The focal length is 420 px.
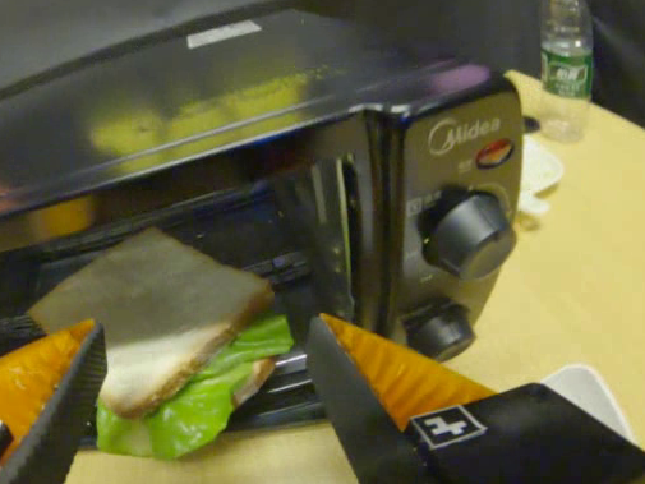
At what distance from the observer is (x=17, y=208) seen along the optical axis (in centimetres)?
9.9

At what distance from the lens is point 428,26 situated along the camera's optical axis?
1.796 feet

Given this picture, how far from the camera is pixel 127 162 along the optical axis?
0.111 metres

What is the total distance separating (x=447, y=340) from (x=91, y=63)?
0.508 meters

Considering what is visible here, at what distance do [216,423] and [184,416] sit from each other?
17 mm

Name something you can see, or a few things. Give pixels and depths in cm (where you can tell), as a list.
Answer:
- control panel [455,211]: 14.2 cm
- sandwich [167,339]

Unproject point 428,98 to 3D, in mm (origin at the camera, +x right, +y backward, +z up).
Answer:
(34, -116, 46)

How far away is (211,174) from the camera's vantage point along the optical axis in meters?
0.111

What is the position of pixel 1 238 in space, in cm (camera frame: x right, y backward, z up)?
(-9.9, -10.2, -0.3)

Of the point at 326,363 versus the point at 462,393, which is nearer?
the point at 462,393

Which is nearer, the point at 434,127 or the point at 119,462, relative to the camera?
the point at 434,127

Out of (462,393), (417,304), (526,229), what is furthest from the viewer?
(526,229)

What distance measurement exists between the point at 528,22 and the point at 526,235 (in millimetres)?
590

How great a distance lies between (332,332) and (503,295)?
17.4 centimetres

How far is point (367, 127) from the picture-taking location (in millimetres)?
120

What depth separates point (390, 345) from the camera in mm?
136

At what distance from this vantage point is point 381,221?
0.143 m

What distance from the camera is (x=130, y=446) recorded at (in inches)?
7.14
